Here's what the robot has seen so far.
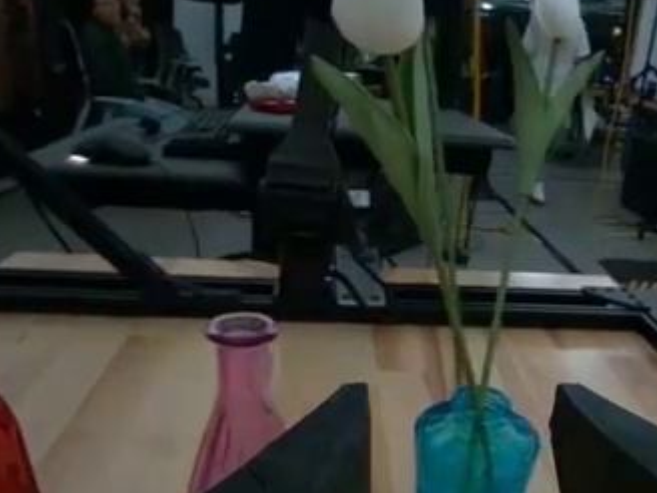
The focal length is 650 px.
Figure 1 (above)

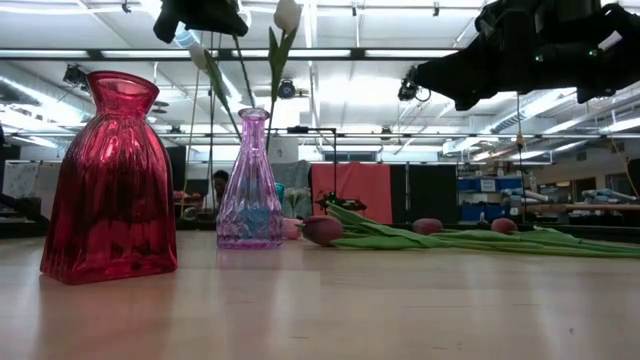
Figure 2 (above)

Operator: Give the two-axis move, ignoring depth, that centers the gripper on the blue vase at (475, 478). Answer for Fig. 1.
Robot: 2 centimeters right, then 15 centimeters down
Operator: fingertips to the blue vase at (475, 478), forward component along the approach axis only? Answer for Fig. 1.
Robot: 19 centimeters
